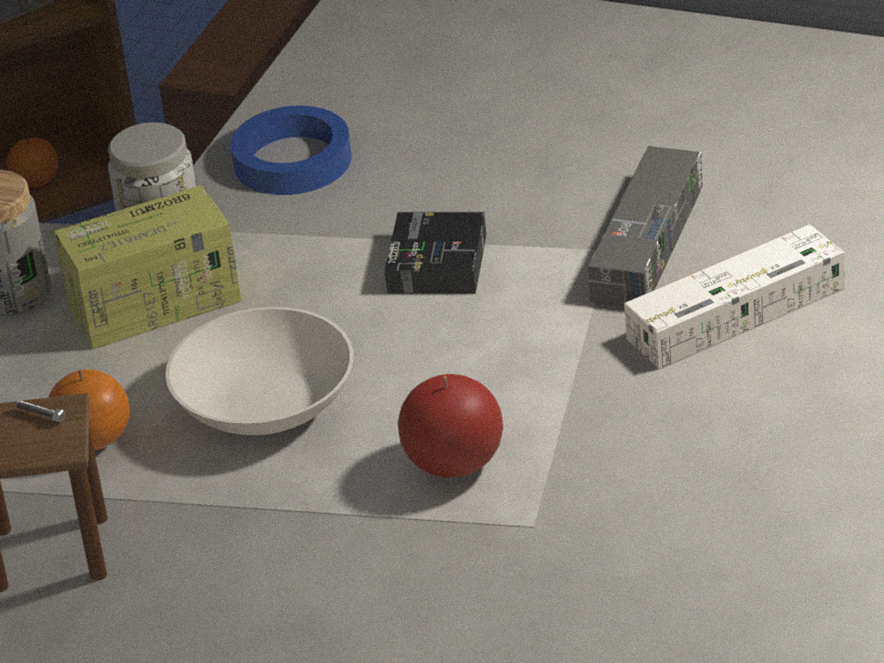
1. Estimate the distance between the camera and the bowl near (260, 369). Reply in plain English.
Roughly 2.6 metres from the viewpoint.
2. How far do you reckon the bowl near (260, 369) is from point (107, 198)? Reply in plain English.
About 1.9 metres, straight-line.
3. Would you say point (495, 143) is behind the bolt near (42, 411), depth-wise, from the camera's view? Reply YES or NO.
YES
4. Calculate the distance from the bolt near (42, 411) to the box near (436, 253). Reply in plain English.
approx 0.4 metres
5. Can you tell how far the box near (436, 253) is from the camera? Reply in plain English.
I'd say 2.6 metres.
